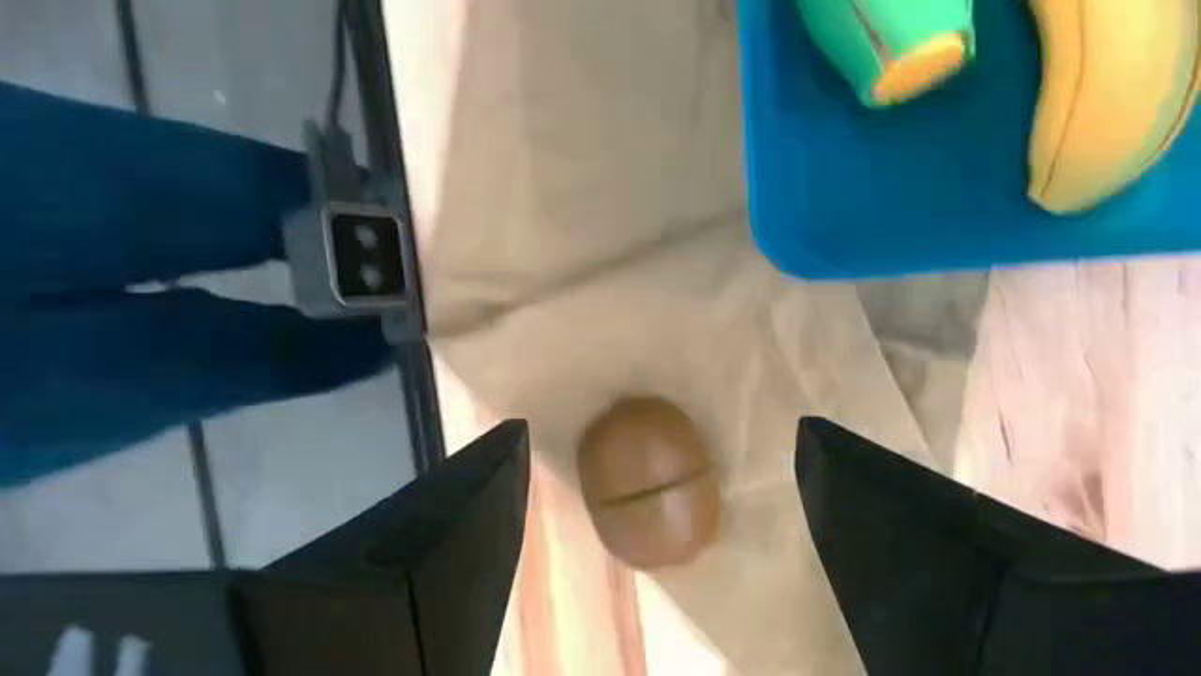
**Tell me how far into the scene the kiwi at column 648, row 481 sits, measured from the camera. Use millimetres. Tell me briefly.**
Maybe 223mm.

**How much is the width of the kiwi at column 648, row 481 (millimetres)? Answer in a sentence.**
I'd say 51mm.

